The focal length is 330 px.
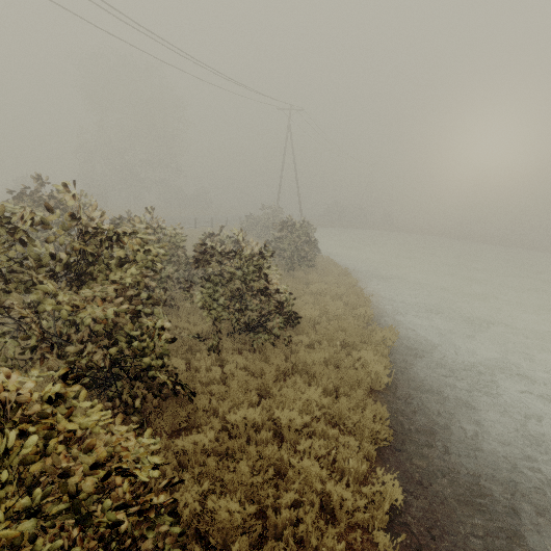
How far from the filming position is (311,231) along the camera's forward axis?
2248 centimetres

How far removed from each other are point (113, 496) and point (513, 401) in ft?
29.3

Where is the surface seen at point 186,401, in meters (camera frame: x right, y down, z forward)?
(-1.72, 2.47, 6.40)

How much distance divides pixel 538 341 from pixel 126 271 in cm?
1458

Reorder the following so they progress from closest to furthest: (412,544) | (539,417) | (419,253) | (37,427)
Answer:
(37,427), (412,544), (539,417), (419,253)

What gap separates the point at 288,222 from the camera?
681 inches

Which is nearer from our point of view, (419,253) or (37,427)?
(37,427)

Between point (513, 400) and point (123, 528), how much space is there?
30.0 feet

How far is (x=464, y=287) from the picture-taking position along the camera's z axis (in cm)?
2052

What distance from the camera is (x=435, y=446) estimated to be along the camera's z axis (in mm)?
6047

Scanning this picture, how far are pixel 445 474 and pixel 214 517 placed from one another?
396cm

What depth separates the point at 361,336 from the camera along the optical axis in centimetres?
1026

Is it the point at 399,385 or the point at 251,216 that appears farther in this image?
the point at 251,216

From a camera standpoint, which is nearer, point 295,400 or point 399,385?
point 295,400

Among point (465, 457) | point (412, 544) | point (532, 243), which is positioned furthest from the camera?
point (532, 243)

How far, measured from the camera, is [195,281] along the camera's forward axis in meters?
12.8

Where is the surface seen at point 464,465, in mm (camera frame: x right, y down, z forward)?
(3370, 3390, 5662)

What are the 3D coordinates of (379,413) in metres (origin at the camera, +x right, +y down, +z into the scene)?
(2.06, 2.72, 6.34)

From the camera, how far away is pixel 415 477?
5.26m

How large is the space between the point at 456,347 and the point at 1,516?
11.9m
